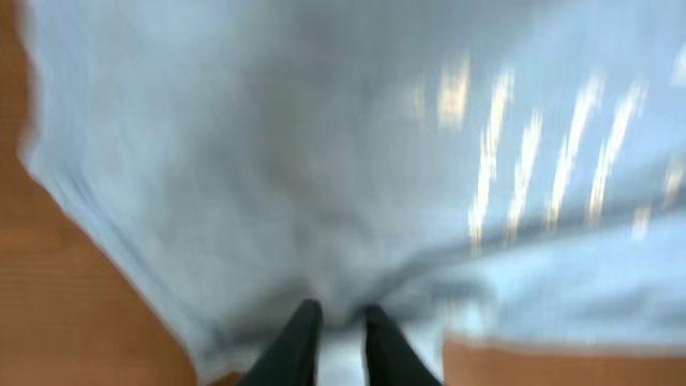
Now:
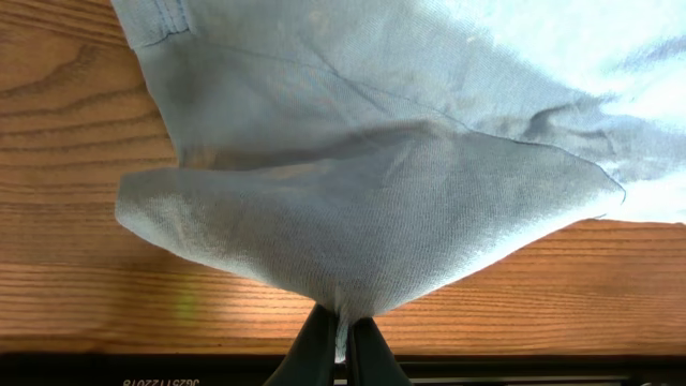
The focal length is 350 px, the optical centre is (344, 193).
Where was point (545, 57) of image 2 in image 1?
[489, 187]
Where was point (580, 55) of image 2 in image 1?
[520, 181]
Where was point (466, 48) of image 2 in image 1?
[419, 193]
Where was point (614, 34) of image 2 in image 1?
[544, 164]
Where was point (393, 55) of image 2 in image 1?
[364, 206]
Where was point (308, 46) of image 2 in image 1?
[303, 209]
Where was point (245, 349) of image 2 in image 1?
out of view
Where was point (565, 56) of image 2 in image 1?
[507, 184]
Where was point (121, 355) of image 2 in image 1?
out of view
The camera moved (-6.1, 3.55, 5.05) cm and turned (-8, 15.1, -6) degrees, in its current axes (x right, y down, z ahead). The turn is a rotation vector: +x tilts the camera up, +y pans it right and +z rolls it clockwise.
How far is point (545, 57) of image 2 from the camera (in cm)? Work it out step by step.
Same point in image 1: (489, 187)
Lens distortion: small
Corrected for the turn = (489, 187) rotated by (8, -15.1, 6) degrees = (393, 149)
Parallax in x = 393 - 545 = -152 px
Pixels from centre = 393 - 344 = 49 px
Depth = (focal length * move right - pixels from centre * move ahead) / parallax = (350 * (-6.1) - 49 * 5.05) / (-152) = (-2135 - 247.45) / (-152) = -2382.45 / (-152) = 15.7 cm
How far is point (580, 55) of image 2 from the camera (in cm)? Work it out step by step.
Same point in image 1: (520, 181)
Lens distortion: small
Corrected for the turn = (520, 181) rotated by (8, -15.1, 6) degrees = (420, 147)
Parallax in x = 420 - 580 = -160 px
Pixels from centre = 420 - 344 = 76 px
Depth = (focal length * move right - pixels from centre * move ahead) / parallax = (350 * (-6.1) - 76 * 5.05) / (-160) = (-2135 - 383.8) / (-160) = -2518.8 / (-160) = 15.7 cm
